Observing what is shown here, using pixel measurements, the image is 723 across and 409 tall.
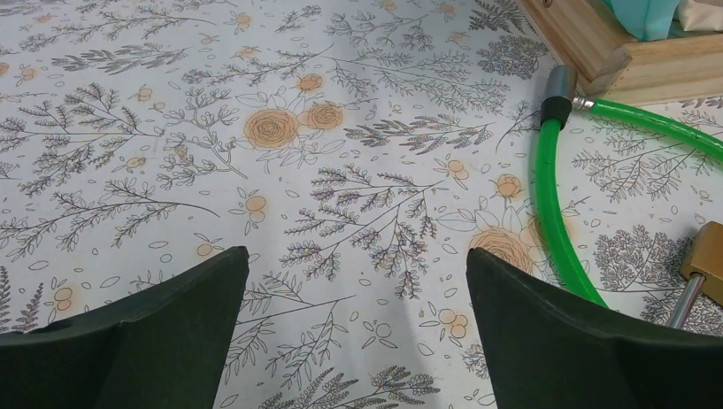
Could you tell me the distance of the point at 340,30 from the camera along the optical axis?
346 mm

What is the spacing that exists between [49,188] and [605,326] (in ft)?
1.01

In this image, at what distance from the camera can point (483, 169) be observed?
26.7cm

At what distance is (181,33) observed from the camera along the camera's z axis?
1.103ft

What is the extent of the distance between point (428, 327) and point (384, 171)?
0.354 feet

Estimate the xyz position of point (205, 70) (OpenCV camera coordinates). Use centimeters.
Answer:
(-12.8, -11.0, 31.1)

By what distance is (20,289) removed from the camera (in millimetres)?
212

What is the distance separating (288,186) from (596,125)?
240 millimetres

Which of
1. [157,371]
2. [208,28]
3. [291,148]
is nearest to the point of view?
[157,371]

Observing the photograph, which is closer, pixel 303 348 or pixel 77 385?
pixel 77 385

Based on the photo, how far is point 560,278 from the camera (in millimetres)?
225

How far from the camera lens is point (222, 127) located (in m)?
0.28

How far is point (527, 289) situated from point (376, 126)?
0.20m

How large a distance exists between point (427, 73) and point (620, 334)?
0.931ft

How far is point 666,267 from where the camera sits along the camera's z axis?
0.759ft

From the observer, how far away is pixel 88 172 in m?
0.26

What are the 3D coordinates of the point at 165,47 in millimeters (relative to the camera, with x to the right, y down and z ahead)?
(-169, -135, 326)

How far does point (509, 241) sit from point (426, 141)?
0.304 feet

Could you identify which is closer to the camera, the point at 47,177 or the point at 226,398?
the point at 226,398

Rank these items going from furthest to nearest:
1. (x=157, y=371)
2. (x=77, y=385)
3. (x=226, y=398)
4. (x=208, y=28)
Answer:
(x=208, y=28) > (x=226, y=398) > (x=157, y=371) > (x=77, y=385)

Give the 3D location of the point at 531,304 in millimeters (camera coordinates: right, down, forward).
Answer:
(42, 25, 94)

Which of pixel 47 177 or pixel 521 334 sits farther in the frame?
pixel 47 177

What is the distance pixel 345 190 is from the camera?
254 mm
